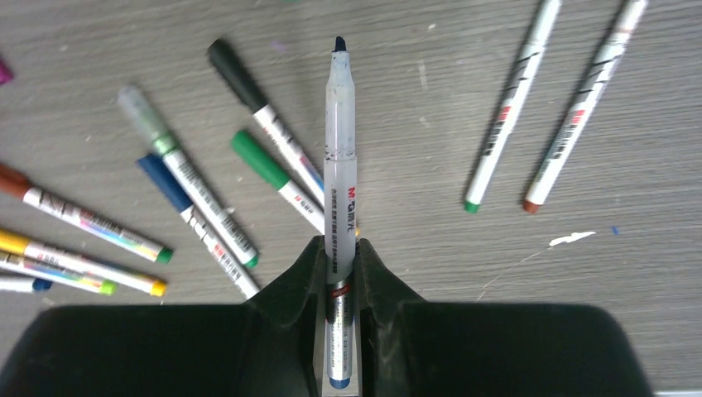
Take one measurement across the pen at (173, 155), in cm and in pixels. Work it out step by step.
Physical size ≈ 13.6 cm
Edges: (122, 89), (256, 262)
Size in the image = √((256 - 122)² + (262 - 89)²) = 219 px
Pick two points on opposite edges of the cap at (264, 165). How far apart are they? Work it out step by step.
Physical size ≈ 4.2 cm
Edges: (234, 135), (284, 185)
Size in the image = √((284 - 234)² + (185 - 135)²) = 71 px
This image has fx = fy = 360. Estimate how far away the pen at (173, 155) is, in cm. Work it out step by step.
Depth = focal length × physical size / size in the image = 360 × 13.6 / 219 = 22.4 cm
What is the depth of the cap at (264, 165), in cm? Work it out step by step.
Depth = focal length × physical size / size in the image = 360 × 4.2 / 71 = 21.3 cm
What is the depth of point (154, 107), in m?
0.22
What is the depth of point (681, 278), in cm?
25.0
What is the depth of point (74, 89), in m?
0.21
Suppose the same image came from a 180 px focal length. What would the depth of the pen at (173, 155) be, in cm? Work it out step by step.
Depth = focal length × physical size / size in the image = 180 × 13.6 / 219 = 11.2 cm
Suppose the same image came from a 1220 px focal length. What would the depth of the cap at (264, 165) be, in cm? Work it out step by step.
Depth = focal length × physical size / size in the image = 1220 × 4.2 / 71 = 72.2 cm
